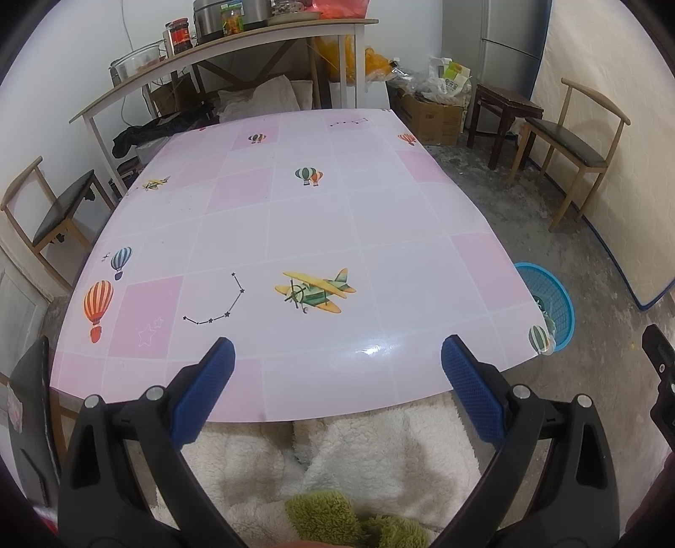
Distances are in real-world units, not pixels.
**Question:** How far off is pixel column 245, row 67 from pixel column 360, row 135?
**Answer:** About 152.8 cm

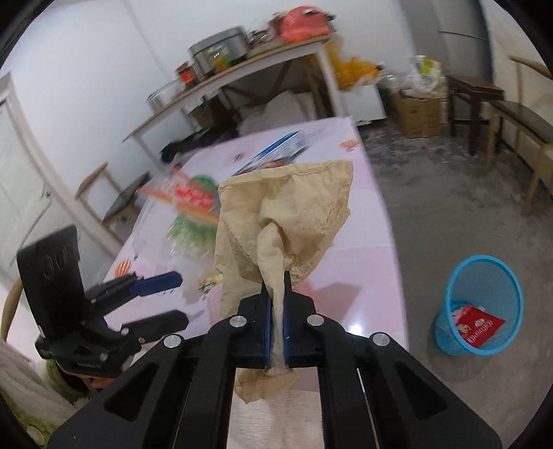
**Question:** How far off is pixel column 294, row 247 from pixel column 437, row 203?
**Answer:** About 96.5 cm

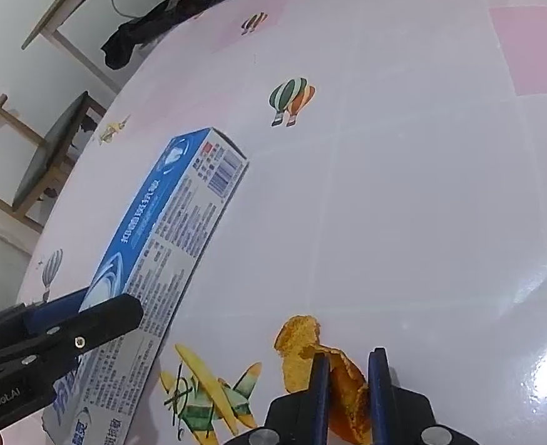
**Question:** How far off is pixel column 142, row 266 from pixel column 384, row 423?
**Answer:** About 15.2 cm

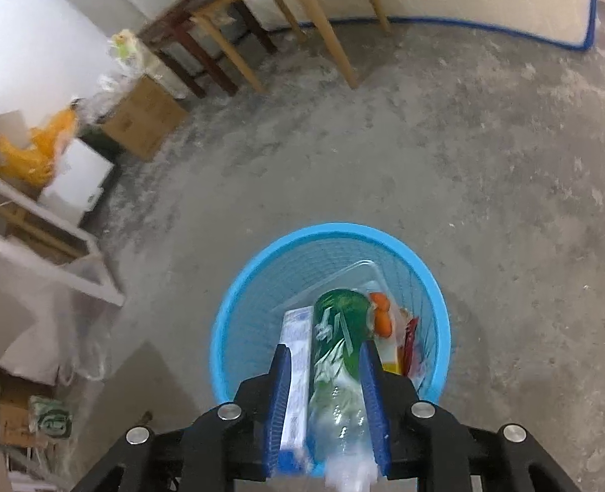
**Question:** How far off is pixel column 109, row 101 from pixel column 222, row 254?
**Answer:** About 93.7 cm

